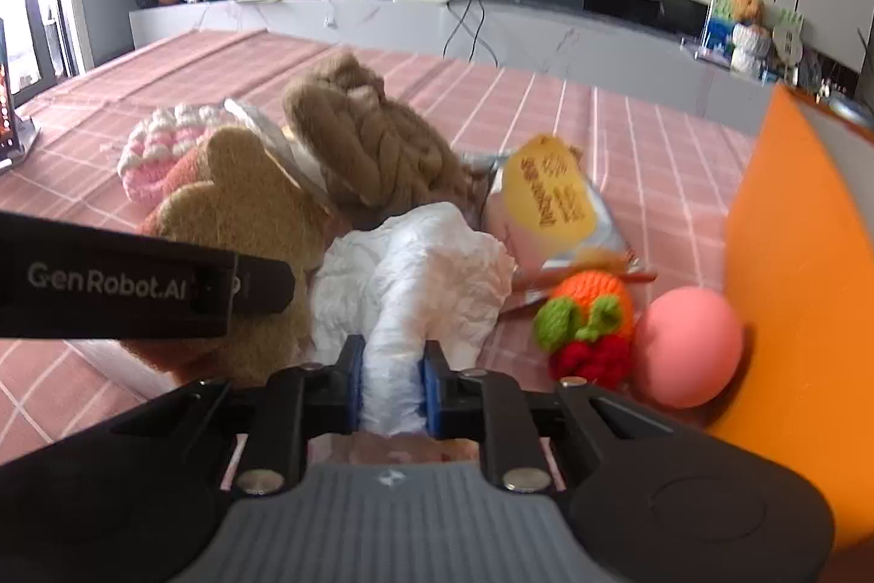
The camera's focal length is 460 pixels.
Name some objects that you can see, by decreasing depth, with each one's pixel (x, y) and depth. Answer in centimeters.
- pink white knitted item: [154, 145]; 28.2 cm
- snack package: [555, 225]; 22.8 cm
- crocheted toy: [379, 159]; 20.9 cm
- crocheted toy: [585, 324]; 16.5 cm
- pink ball: [687, 343]; 14.8 cm

